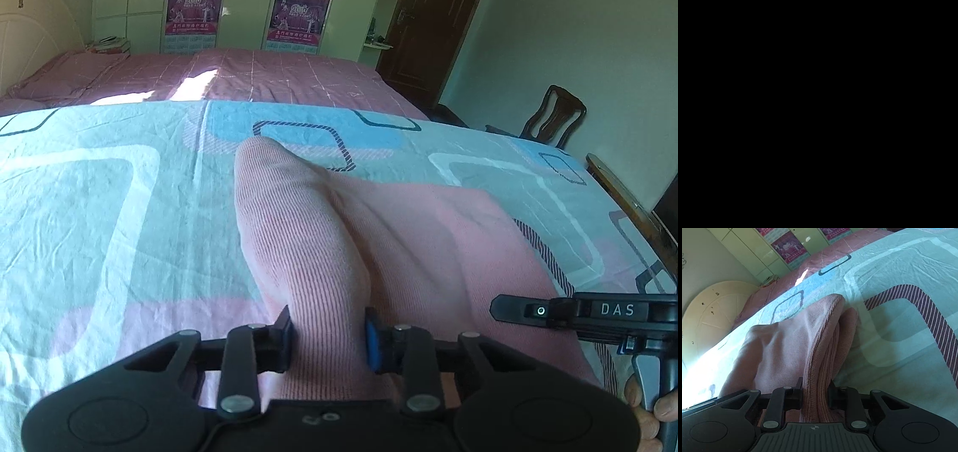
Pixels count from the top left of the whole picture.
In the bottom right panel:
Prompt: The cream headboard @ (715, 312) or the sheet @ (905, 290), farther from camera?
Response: That's the cream headboard.

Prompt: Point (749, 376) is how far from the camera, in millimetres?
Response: Point (749, 376) sits about 189 mm away.

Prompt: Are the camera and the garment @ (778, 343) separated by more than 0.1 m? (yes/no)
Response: yes

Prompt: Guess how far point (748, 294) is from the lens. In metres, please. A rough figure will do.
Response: The depth is 2.00 m.

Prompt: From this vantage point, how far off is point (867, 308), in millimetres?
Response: Somewhere near 210 mm.

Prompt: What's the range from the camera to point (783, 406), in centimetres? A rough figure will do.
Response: 7 cm from the camera.

